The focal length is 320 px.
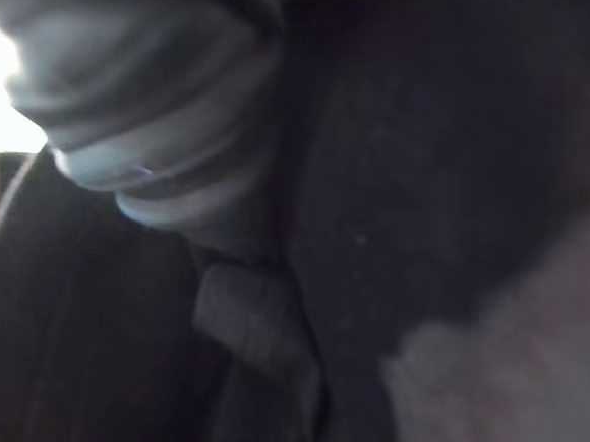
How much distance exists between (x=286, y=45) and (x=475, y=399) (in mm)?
108

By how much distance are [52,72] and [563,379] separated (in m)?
0.136

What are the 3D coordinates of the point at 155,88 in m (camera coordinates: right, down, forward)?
(-0.028, -0.027, 0.065)

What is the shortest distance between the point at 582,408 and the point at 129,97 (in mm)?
126

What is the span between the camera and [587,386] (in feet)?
0.265

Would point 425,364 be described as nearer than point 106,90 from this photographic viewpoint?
No

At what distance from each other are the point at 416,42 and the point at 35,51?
8.1cm

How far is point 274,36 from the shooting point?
7.3 cm

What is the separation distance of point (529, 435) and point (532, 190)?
0.064 metres

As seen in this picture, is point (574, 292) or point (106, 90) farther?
point (574, 292)

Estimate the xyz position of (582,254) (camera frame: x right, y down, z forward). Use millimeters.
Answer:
(69, 8, 83)

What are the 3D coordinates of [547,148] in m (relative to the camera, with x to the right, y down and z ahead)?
(0.051, -0.015, 0.071)

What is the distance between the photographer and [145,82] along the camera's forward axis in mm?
64

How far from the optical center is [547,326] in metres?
0.089

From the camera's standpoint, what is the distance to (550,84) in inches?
2.76

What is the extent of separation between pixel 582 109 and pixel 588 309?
0.158ft

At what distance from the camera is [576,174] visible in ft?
0.223

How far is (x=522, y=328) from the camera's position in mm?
92

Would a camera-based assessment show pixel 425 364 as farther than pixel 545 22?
Yes

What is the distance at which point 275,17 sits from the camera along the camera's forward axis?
0.232ft

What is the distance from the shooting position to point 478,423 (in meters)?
0.093
